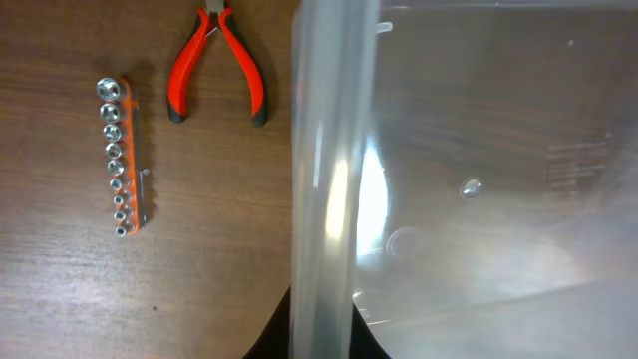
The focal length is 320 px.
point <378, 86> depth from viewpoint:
24.2 cm.
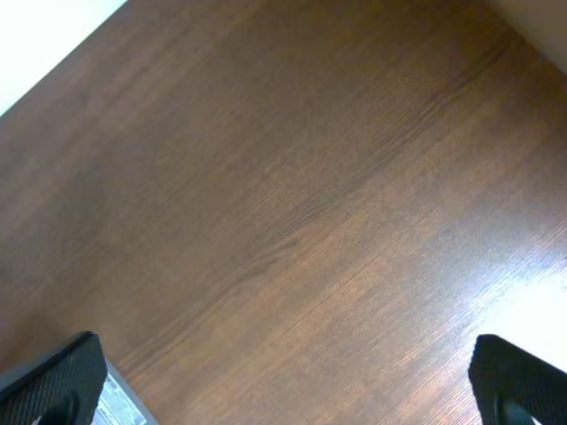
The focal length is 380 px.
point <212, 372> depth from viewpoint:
47.2 cm.
